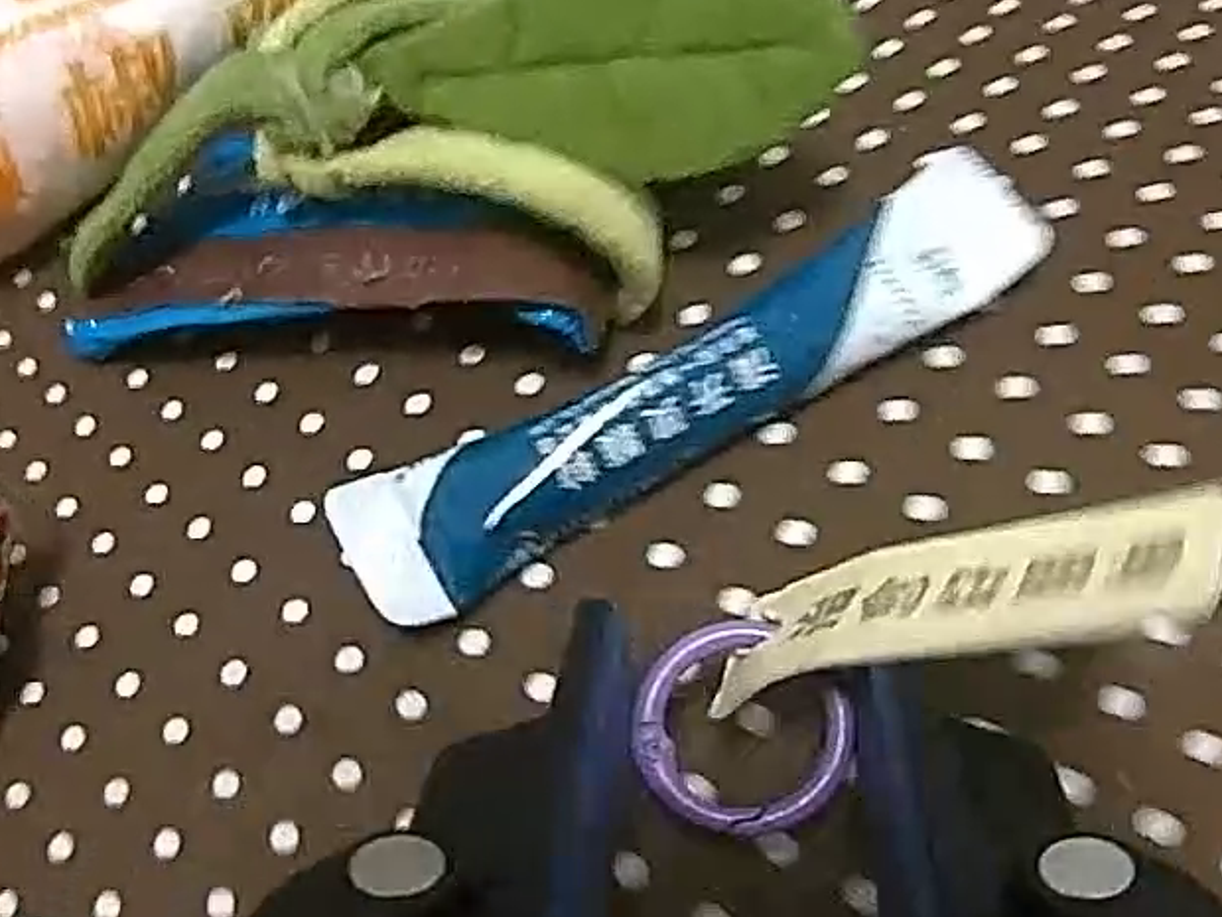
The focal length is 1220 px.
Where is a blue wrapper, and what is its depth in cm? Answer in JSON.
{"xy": [434, 531], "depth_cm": 14.9}
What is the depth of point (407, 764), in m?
0.138
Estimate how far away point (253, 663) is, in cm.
14.9
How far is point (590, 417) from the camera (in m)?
0.155
